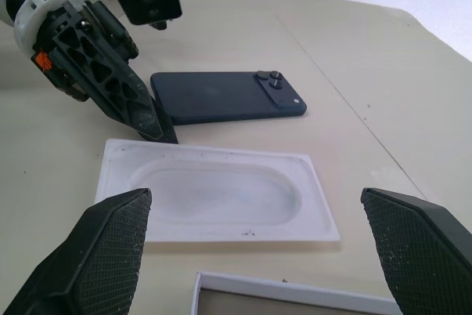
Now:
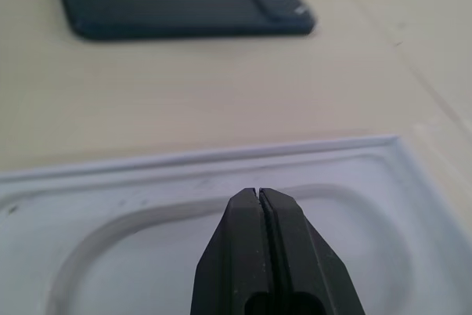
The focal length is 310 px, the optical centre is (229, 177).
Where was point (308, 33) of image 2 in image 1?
[302, 114]
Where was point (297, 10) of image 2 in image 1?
[295, 100]
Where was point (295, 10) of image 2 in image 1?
[294, 100]
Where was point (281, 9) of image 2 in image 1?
[284, 100]
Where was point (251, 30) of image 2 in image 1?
[266, 115]
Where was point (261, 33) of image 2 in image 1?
[272, 116]
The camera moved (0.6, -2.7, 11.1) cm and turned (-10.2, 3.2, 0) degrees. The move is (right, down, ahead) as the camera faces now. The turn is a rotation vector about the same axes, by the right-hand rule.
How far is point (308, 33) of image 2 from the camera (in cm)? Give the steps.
In image 1: (302, 114)
Lens distortion: small
Without the rotation = (302, 114) rotated by (10.2, -3.2, 0) degrees = (287, 55)
Shift in y = 55 − 33 = 22 px
Pixels from centre = 55 − 177 = -122 px
Depth = (focal length × move down − pixels from centre × move ahead) ÷ shift = (310 × (-2.7) − (-122) × 11.1) ÷ 22 = (-837 − (-1354.2)) ÷ 22 = 517.2 ÷ 22 = 23.5 cm
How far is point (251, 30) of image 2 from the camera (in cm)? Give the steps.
In image 1: (266, 115)
Lens distortion: small
Without the rotation = (266, 115) rotated by (10.2, -3.2, 0) degrees = (250, 55)
Shift in y = 55 − 30 = 25 px
Pixels from centre = 55 − 177 = -122 px
Depth = (focal length × move down − pixels from centre × move ahead) ÷ shift = (310 × (-2.7) − (-122) × 11.1) ÷ 25 = (-837 − (-1354.2)) ÷ 25 = 517.2 ÷ 25 = 20.7 cm
